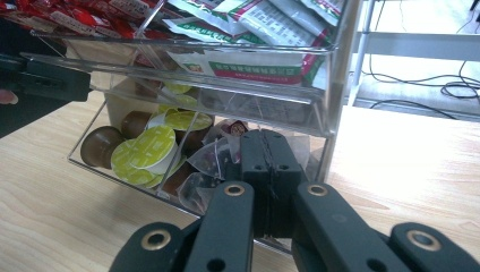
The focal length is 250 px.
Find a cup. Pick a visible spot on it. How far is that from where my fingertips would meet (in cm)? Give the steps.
Where the fingertips would meet: at (259, 150), depth ≈ 11.2 cm
Cup: at (104, 138), depth ≈ 27.9 cm
Ahead = object depth - fingertip depth = 27.9 - 11.2 = 16.7 cm
Right of the fingertips ≈ -16.2 cm
Down from the fingertips ≈ -0.3 cm
Straight-line distance = √(ahead² + right² + down²) = √(16.7² + (-16.2)² + (-0.3)²) = 23.3 cm
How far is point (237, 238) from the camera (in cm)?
5.1
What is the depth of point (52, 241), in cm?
27.6
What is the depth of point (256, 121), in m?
0.205
